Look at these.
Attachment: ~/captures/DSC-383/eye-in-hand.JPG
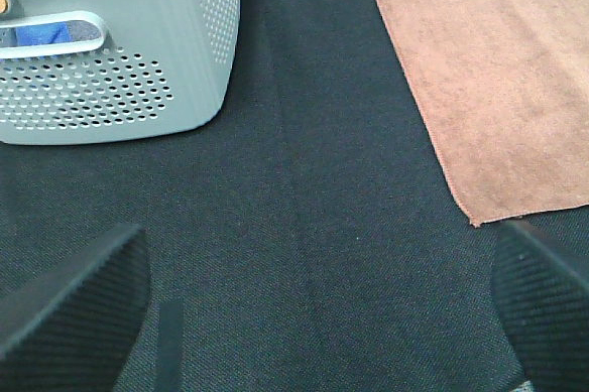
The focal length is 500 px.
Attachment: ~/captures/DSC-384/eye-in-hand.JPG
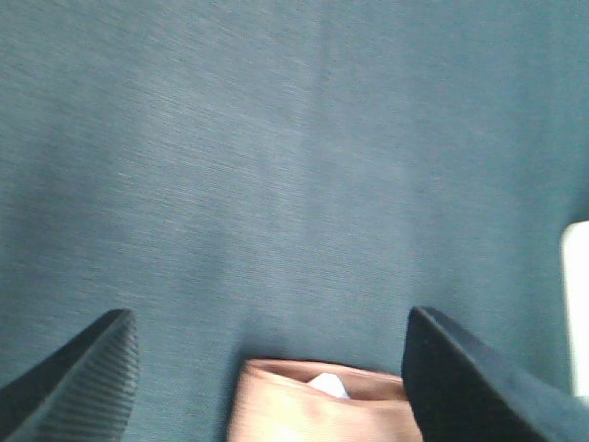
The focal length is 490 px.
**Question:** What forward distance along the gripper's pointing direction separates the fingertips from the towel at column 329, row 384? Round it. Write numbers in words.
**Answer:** Fifteen centimetres.

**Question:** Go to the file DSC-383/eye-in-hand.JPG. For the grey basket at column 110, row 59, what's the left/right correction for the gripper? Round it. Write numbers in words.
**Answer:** Left: sixteen centimetres.

